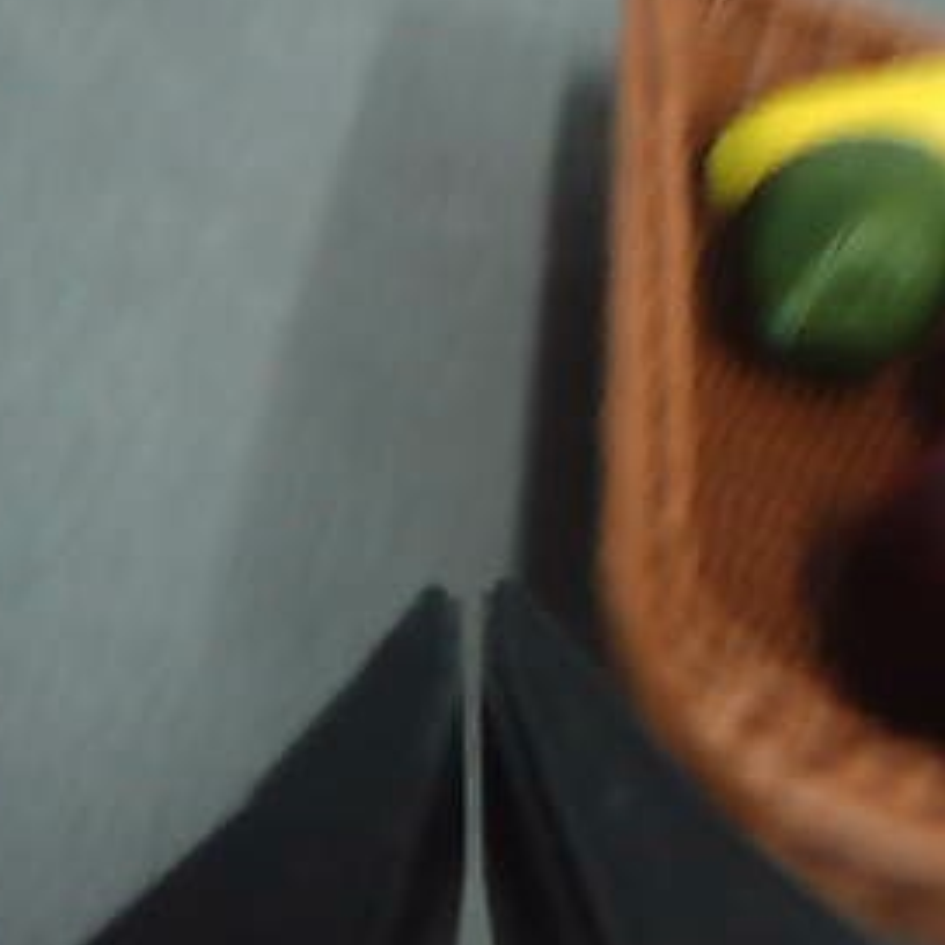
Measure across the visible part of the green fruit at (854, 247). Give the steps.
True size ≈ 5.8 cm
Edges: (854, 140), (854, 373)
Apparent size = 373 - 140 = 233 px
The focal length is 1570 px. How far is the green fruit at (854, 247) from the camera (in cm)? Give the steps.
Distance from the camera = focal length · true size / apparent size = 1570 · 5.8 / 233 = 39.1 cm
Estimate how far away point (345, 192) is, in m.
0.414
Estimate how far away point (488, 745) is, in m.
0.109
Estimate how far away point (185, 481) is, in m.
0.315
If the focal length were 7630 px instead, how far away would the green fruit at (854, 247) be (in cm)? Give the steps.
Distance from the camera = focal length · true size / apparent size = 7630 · 5.8 / 233 = 189.9 cm
